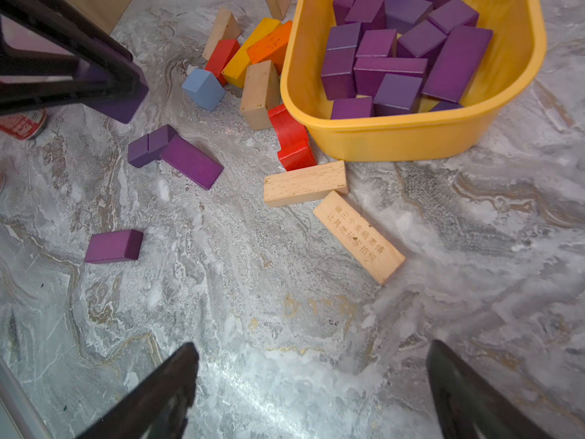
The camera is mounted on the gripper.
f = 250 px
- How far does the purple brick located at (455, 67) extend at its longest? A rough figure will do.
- about 6 centimetres
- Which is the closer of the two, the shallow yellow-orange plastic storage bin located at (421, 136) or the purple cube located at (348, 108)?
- the shallow yellow-orange plastic storage bin
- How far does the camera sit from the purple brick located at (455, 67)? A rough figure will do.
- about 19 centimetres
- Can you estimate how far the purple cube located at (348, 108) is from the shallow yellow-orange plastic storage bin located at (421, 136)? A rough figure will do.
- about 7 centimetres
